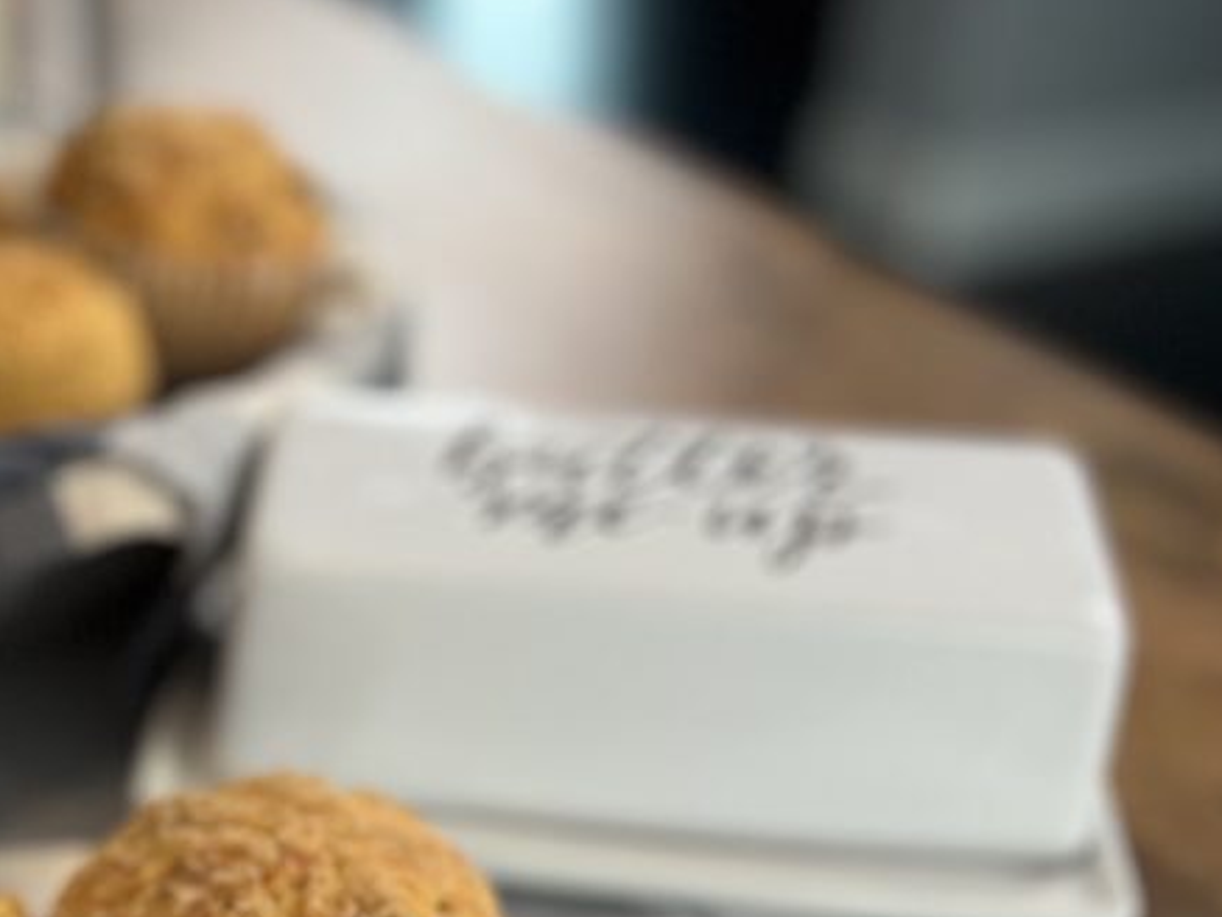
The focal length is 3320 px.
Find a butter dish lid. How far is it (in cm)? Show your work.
Location: (686, 513)
Edge pixels: (267, 476), (1108, 554)
Size in the image = √((1108 - 267)² + (554 - 476)²) = 845 px
Physical size ≈ 15.6 cm
Distance from the camera = focal length × physical size / size in the image = 3320 × 15.6 / 845 = 61.3 cm
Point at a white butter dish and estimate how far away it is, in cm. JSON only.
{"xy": [731, 862], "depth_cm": 61.8}
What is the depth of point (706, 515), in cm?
61.1
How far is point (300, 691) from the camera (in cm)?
61.5
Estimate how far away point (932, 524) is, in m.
0.61
